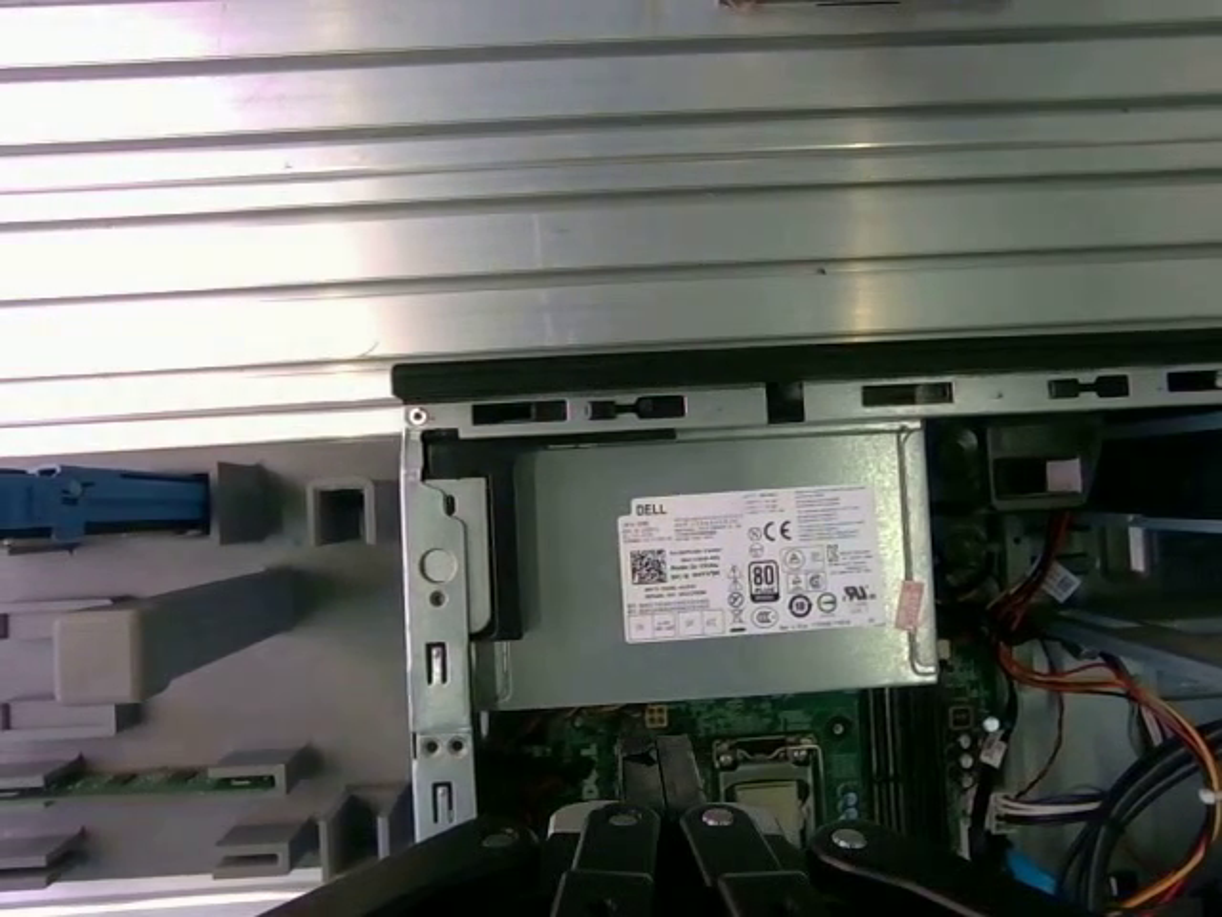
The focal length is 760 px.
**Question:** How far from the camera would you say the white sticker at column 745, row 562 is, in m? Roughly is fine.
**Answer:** ~0.22 meters

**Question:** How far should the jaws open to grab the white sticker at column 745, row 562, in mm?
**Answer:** ~42 millimeters

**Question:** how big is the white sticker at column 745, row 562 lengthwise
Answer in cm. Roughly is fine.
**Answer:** ~8 centimeters

